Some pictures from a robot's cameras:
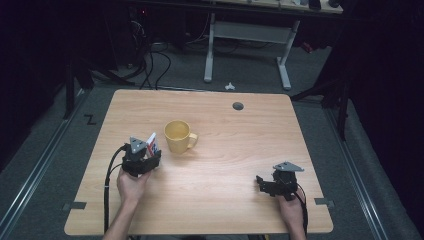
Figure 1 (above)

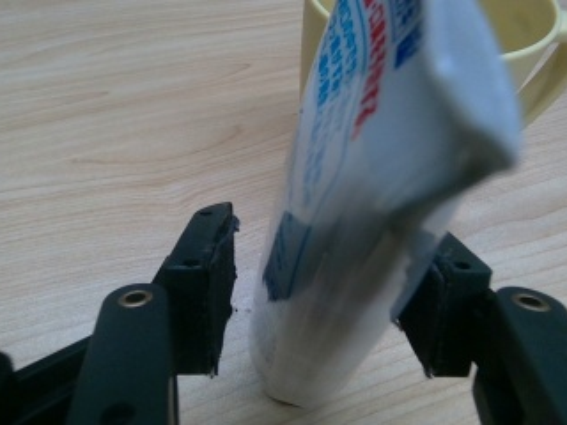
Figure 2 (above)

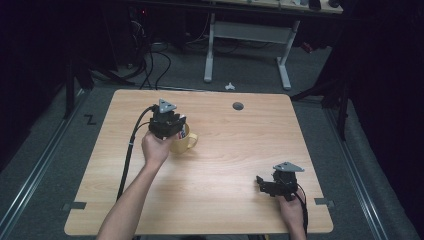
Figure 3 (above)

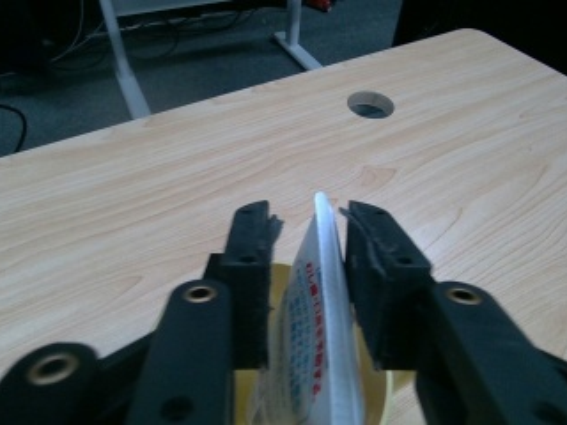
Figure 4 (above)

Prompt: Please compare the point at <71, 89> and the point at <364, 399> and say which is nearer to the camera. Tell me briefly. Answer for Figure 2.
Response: The point at <364, 399>, by the look of it.

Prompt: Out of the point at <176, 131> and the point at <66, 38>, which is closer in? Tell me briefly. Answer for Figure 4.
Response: It looks like the point at <176, 131> is nearer.

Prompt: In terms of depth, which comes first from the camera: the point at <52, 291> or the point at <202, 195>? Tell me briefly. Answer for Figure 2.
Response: The point at <52, 291> is nearer the lens.

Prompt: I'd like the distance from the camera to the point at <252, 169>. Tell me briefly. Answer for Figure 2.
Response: That's 21.8 centimeters.

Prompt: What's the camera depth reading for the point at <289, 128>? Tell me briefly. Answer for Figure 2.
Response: Its depth is about 23.8 centimeters.

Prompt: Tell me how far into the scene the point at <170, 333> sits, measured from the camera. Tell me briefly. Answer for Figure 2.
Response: It's 6.1 centimeters away.

